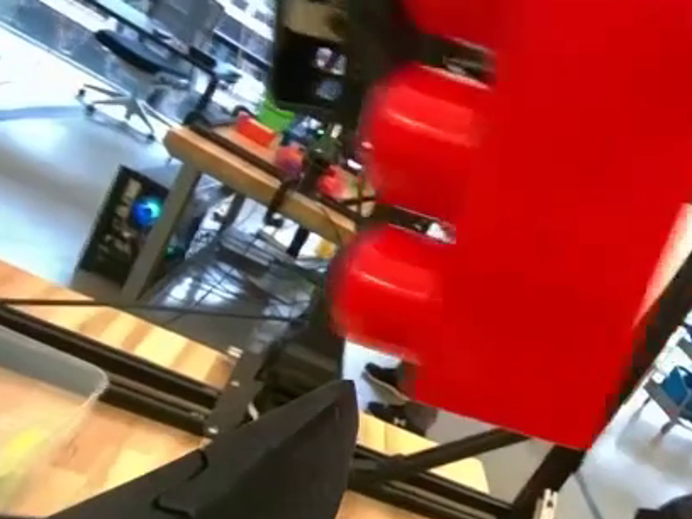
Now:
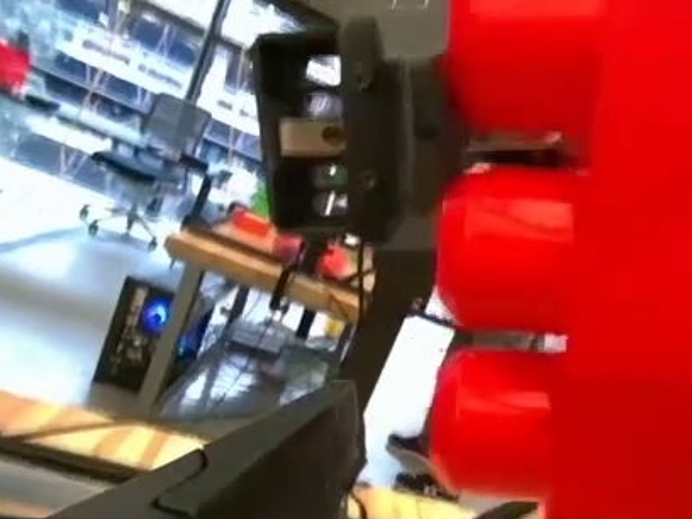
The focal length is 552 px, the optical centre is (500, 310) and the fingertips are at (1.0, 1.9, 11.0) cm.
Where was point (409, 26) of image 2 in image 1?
out of view
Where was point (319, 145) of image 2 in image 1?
[324, 31]
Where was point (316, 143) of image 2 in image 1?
[321, 28]
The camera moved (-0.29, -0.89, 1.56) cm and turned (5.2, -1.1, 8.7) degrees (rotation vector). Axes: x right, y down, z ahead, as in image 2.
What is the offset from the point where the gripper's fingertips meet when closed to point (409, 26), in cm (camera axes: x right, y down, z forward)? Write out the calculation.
In image 1: out of view, so can't triangulate
Depth by eye: about 13.2 cm
Right of the camera = (x - centre x) * depth / focal length = (409 - 500) * 13.2 / 552 = -2.2 cm
Down from the camera = (y - centre y) * depth / focal length = (26 - 310) * 13.2 / 552 = -6.8 cm
Offset = (right, down, depth) - fingertips = (-2.2, -6.8, 13.2) - (1.0, 1.9, 11.0) = (-3.2, -8.7, 2.2) cm
Between the fingers? no
